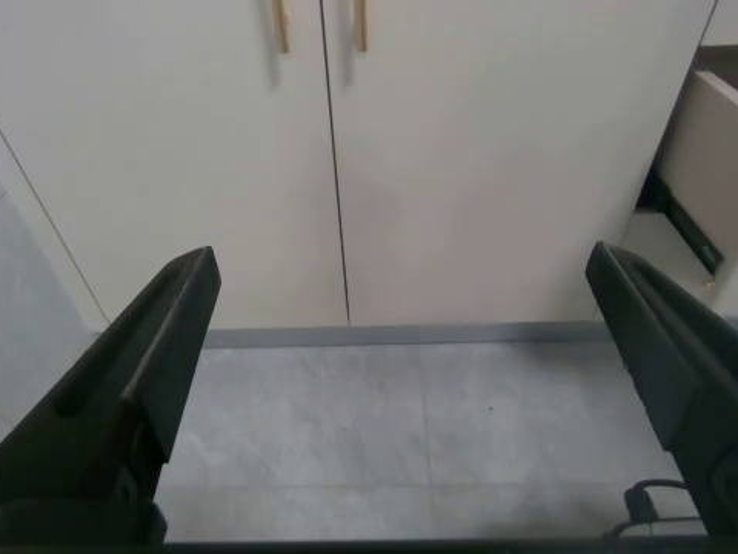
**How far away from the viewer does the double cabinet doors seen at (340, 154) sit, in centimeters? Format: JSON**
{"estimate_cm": 63.8}

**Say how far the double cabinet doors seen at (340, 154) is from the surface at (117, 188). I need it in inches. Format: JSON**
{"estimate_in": 11.8}

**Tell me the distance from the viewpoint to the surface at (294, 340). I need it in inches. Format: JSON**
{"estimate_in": 38.9}

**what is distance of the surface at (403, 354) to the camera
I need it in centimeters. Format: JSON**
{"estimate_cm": 96.3}

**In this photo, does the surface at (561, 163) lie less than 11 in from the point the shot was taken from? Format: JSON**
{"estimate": false}

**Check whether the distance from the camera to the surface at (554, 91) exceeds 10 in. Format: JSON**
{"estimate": true}

